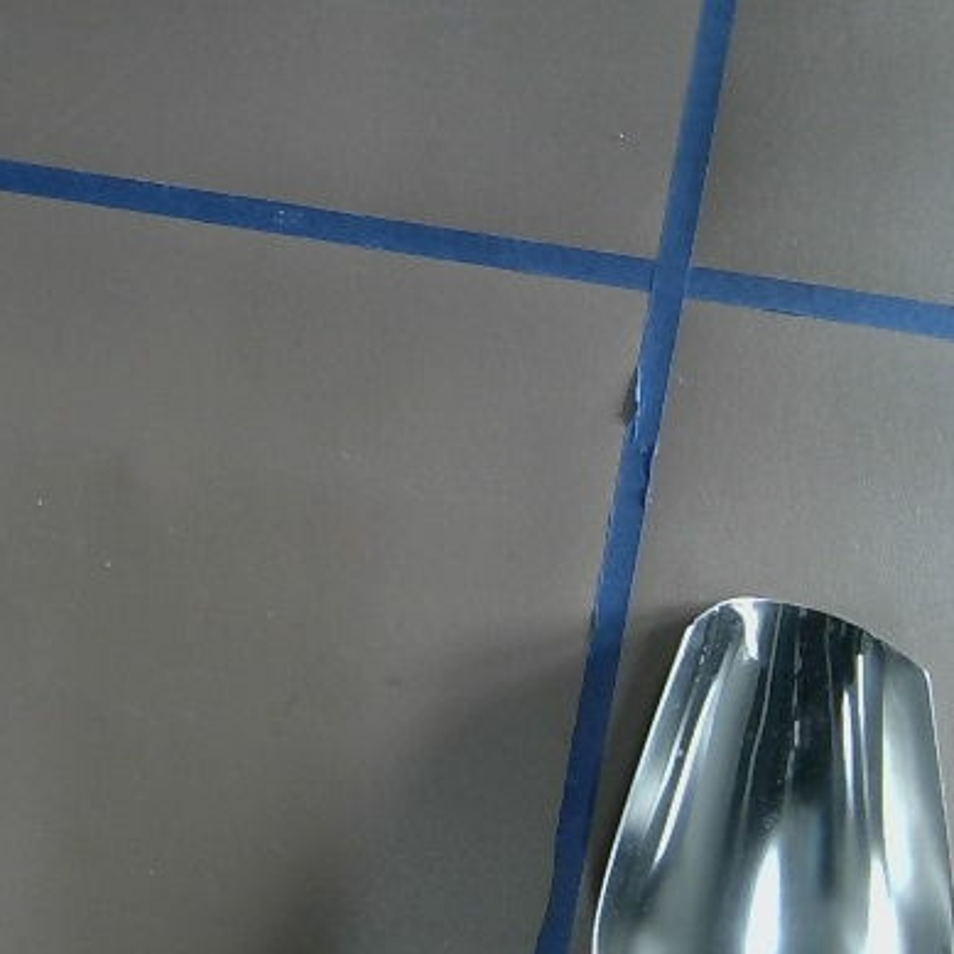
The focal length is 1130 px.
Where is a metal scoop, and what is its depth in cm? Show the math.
Pixel: (778, 866)
Edge pixels: (609, 855), (947, 855)
Size in the image = 947 − 609 = 338 px
Actual size ≈ 9.7 cm
Distance = focal length × actual size ÷ size in the image = 1130 × 9.7 ÷ 338 = 32.4 cm
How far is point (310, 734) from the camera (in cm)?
36.1
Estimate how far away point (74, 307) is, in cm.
36.8
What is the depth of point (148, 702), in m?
0.364
